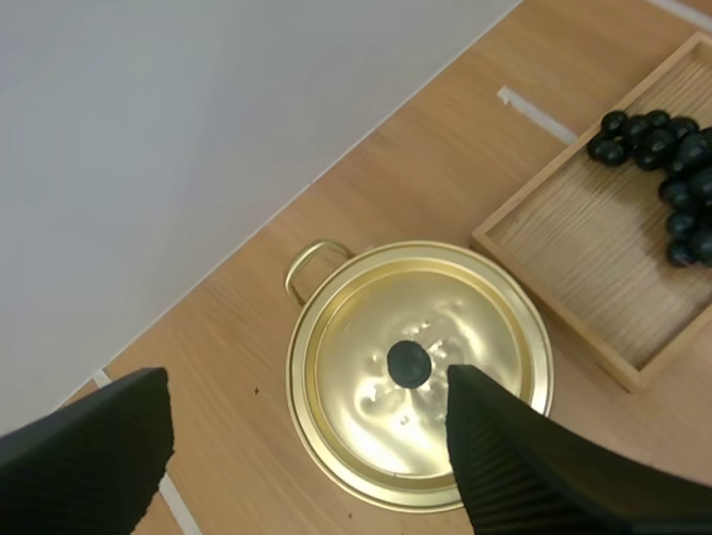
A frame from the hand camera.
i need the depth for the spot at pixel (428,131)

45.7cm

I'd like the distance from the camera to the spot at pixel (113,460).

9.0cm

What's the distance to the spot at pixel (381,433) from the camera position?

30.6cm

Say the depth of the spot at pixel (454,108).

45.8cm

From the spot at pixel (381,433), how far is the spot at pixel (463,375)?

21.6cm

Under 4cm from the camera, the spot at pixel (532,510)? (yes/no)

no

